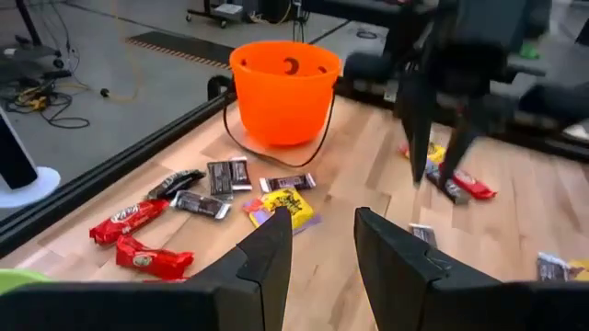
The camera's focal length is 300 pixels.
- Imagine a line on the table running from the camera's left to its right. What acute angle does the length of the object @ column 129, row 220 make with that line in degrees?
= 52
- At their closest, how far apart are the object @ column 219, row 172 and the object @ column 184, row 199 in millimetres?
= 12
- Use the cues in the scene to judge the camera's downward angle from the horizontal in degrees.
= 39
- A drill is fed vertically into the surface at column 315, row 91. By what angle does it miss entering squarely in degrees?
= 82
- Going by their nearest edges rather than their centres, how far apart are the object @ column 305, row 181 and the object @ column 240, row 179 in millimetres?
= 13
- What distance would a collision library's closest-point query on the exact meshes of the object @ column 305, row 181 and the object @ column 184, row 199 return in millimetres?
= 57
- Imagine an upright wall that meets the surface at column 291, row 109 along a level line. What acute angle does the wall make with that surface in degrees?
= 8
